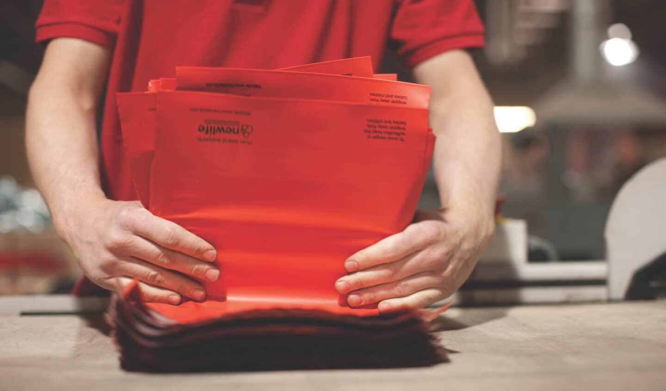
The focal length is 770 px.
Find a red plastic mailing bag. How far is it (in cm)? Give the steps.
Location: (280, 187)
Edges: (150, 184), (419, 189)
Span in pixels = sqrt((419 - 150)**2 + (189 - 184)**2) = 269 px
Real span ~ 27.0 cm
Depth = focal length * real span / span in pixels = 770 * 27.0 / 269 = 77.3 cm
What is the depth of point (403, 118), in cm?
76.4
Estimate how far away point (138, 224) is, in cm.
78.2
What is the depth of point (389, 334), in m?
0.72
